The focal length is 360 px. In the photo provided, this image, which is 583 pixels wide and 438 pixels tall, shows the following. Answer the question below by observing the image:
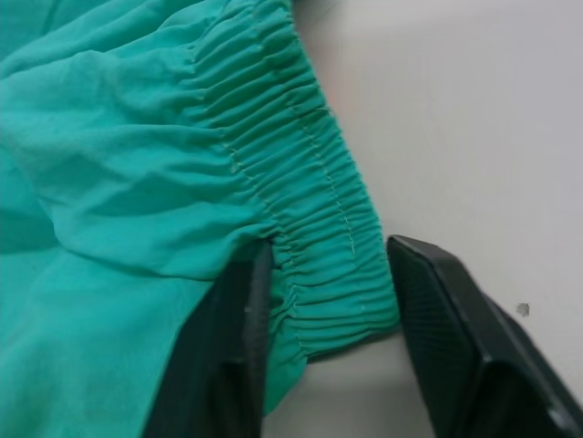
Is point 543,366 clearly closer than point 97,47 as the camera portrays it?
Yes

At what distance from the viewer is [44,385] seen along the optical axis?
0.084 metres

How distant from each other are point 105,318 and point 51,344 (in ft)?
0.044

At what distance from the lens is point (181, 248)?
0.097 metres

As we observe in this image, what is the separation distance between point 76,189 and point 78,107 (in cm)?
2.5

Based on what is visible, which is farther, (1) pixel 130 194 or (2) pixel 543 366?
(1) pixel 130 194

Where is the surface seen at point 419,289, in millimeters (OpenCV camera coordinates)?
(27, 15, 75)

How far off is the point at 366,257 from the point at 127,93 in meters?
0.079

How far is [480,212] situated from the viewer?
0.328ft

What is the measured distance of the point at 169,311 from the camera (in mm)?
95

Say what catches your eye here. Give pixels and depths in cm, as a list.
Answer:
- gathered waistband (319,229): 9.2 cm

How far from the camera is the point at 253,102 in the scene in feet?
0.296

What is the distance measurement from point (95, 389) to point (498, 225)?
0.111m

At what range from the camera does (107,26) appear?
4.56 inches

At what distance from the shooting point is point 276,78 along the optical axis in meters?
0.088

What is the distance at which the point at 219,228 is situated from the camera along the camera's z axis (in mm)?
96

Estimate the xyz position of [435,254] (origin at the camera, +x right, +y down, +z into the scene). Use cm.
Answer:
(3.1, 0.8, 7.6)
